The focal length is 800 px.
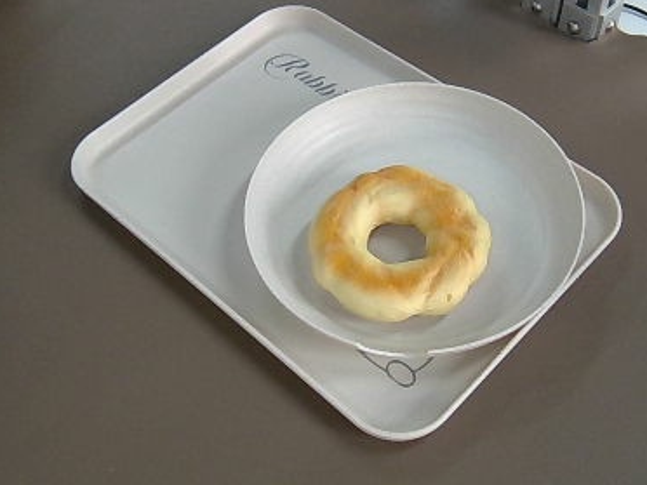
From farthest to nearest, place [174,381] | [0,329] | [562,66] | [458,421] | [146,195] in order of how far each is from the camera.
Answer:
1. [562,66]
2. [146,195]
3. [0,329]
4. [174,381]
5. [458,421]

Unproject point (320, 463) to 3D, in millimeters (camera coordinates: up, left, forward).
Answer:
(-115, 1, 414)

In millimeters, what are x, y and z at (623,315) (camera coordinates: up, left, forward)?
(-42, -171, 450)

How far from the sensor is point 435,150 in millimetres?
524

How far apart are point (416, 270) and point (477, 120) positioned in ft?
0.434

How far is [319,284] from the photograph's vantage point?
46.9 centimetres

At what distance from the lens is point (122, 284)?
1.611 feet

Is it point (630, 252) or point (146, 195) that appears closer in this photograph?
point (630, 252)

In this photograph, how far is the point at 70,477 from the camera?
421mm

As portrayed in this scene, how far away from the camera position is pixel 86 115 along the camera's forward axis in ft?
1.898

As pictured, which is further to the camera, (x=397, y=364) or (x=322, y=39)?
(x=322, y=39)

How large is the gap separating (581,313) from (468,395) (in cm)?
8.5

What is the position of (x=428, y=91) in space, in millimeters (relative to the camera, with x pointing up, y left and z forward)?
(98, -68, 526)

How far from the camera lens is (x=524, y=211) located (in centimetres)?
49.1

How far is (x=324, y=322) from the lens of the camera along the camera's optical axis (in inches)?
17.61

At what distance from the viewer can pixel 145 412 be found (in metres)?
0.440

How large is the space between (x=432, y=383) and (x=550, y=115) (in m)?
0.218

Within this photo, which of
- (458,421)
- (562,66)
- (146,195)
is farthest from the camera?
(562,66)

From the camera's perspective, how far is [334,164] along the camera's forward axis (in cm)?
52.5

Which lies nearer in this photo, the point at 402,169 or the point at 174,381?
the point at 174,381

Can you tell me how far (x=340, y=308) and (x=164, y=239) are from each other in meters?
0.125

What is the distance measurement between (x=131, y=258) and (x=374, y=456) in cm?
19.8

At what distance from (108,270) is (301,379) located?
0.144m
